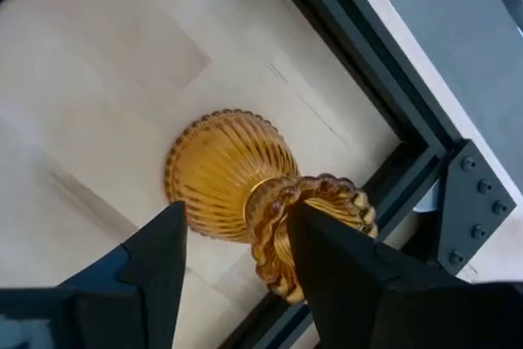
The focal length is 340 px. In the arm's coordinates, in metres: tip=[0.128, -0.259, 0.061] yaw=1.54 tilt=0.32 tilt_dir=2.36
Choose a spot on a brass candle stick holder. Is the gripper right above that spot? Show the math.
Brass candle stick holder: at (233, 178)
Where the gripper would land: (214, 190)
Error right in the picture ≈ 0.008 m
Error up in the picture ≈ 0.006 m
Picture right, in the arm's axes = (cos(yaw), sin(yaw)) = (cos(1.54), sin(1.54)) = (0.031, 1.000)
Picture up, in the arm's axes = (-sin(yaw), cos(yaw)) = (-1.000, 0.031)
Move = error right × picture right + error up × picture up = 0.008 × (0.031, 1.000) + 0.006 × (-1.000, 0.031) = (-0.006, 0.008) m
New position = tip + move = (0.128, -0.259) + (-0.006, 0.008) = (0.122, -0.251) m
Distance to move = √((-0.006)² + 0.008²) = 0.010 m
Lined up (within 0.02 m)? 0.010 < 0.02, so yes
